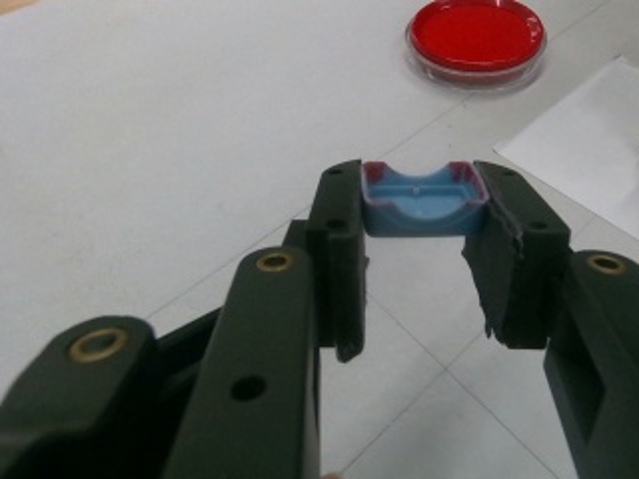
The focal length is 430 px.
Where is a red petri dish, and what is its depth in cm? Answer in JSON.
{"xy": [476, 38], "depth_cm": 24.3}
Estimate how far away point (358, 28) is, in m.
0.276
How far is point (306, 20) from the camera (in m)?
0.283
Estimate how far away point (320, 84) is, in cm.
24.4
